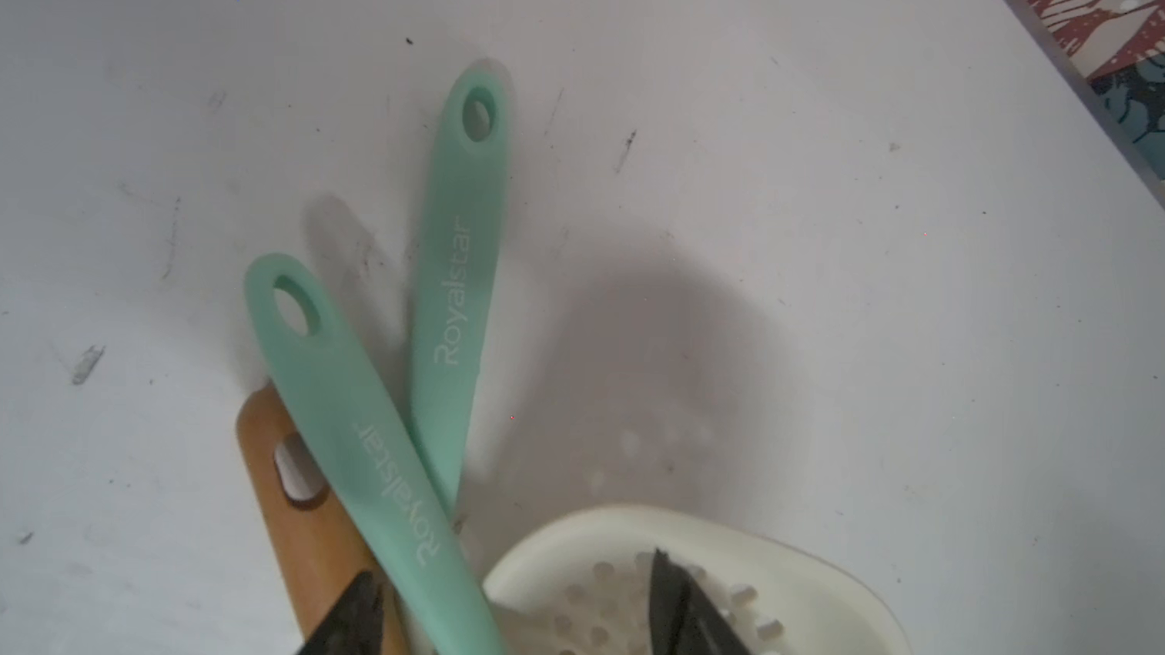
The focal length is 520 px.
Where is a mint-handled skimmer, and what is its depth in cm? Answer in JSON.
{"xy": [328, 381], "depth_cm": 11.6}
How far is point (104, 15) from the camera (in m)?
0.117
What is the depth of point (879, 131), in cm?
19.6
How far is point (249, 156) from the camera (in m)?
0.128
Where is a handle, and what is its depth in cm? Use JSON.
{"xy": [467, 169], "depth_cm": 13.7}
